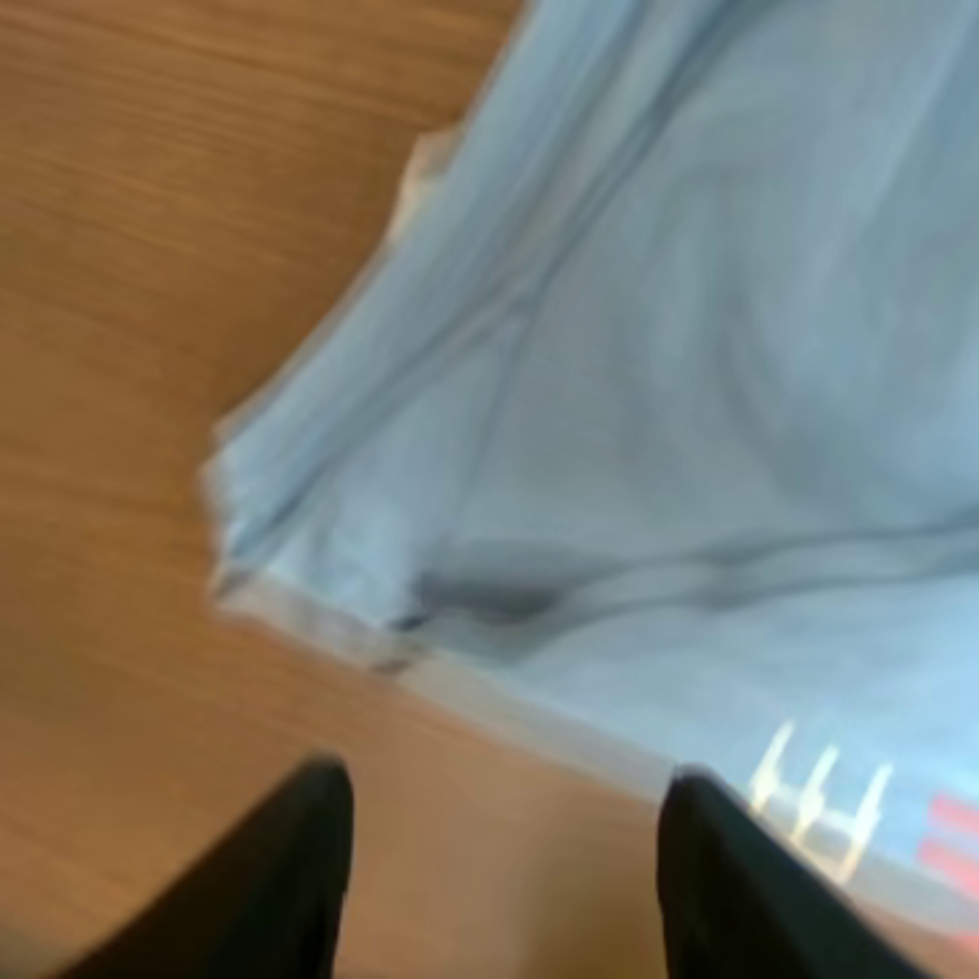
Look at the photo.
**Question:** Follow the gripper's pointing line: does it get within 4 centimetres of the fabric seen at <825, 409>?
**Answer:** no

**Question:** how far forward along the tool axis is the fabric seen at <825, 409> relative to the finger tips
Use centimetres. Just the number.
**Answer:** 12.1

